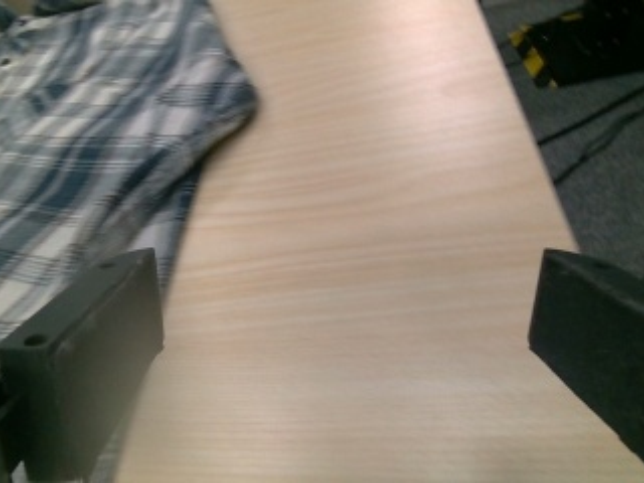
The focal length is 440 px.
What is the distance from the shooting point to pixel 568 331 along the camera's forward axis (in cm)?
8.5

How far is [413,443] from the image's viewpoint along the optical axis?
0.141m

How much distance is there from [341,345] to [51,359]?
0.386ft

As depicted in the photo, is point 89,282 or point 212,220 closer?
point 89,282

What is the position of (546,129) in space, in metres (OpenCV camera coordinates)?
(0.582, -0.290, 1.153)

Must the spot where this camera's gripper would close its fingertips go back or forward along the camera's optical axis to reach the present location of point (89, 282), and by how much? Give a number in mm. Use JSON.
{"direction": "back", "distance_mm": 34}

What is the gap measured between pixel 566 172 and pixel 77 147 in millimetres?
1080

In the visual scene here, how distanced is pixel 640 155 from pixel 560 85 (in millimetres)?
324

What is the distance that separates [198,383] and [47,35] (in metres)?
0.461

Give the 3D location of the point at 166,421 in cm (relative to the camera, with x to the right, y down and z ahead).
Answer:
(-5.8, 6.7, 15.9)

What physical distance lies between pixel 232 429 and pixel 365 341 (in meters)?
0.057

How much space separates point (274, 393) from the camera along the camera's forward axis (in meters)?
0.156

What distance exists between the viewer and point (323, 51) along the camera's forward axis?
30.1 cm

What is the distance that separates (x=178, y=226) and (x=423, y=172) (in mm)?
124

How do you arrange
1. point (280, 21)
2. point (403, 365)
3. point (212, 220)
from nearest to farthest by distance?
1. point (403, 365)
2. point (212, 220)
3. point (280, 21)

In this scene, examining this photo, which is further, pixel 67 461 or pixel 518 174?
pixel 518 174

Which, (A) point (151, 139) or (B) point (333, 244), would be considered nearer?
(B) point (333, 244)

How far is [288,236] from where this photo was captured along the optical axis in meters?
0.204

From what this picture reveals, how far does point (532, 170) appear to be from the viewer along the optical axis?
0.651 ft

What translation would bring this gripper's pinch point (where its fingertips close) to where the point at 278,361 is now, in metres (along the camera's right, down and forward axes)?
(-0.021, 0.039, 0.051)

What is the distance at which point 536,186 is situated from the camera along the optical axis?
192 millimetres

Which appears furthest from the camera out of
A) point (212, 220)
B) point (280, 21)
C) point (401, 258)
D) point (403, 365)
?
point (280, 21)

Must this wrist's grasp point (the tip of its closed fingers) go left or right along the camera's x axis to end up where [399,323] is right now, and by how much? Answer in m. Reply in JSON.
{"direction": "right", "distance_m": 0.025}

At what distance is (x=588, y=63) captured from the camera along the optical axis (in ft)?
4.095

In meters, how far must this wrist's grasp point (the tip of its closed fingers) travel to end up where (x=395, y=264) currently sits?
0.075

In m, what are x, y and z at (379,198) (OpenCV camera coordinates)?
(0.027, -0.020, 0.207)

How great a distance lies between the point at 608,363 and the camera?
0.250 ft
